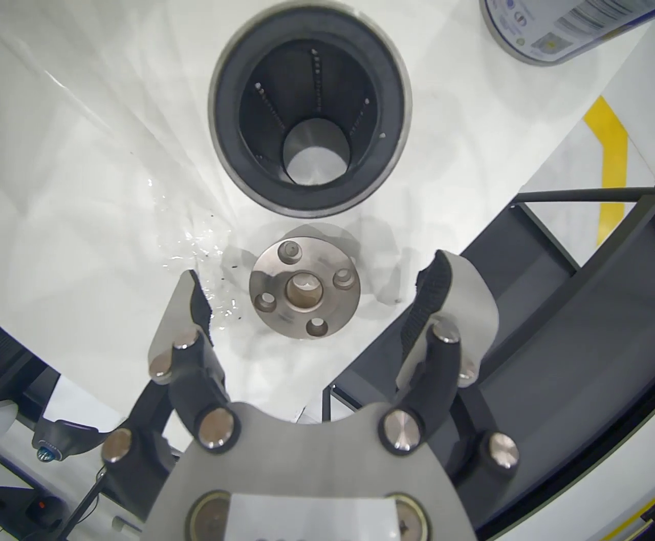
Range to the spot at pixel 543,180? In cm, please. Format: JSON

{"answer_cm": 68.0}

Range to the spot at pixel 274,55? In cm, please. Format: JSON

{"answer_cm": 6.1}

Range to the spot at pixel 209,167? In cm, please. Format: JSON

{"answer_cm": 13.0}

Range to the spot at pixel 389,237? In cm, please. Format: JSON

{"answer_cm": 13.4}

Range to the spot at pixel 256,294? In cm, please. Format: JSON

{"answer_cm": 12.2}

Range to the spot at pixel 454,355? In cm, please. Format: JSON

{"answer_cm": 7.2}

